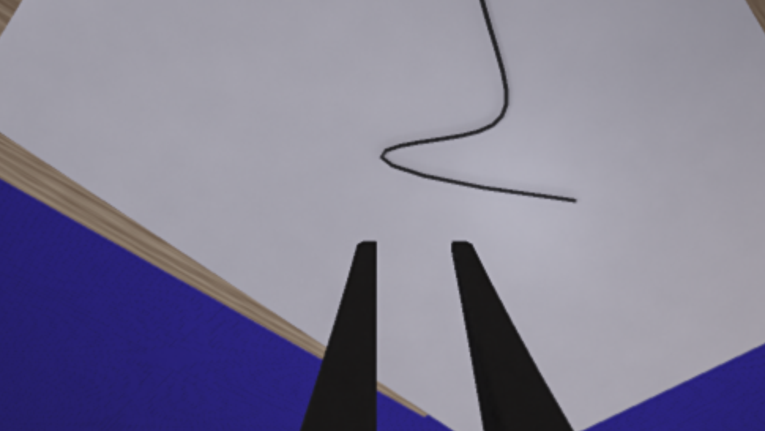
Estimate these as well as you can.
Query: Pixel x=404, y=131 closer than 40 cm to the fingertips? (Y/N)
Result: Y.
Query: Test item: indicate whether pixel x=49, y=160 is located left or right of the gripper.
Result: left
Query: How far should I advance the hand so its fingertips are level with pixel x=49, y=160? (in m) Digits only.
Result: 0.221
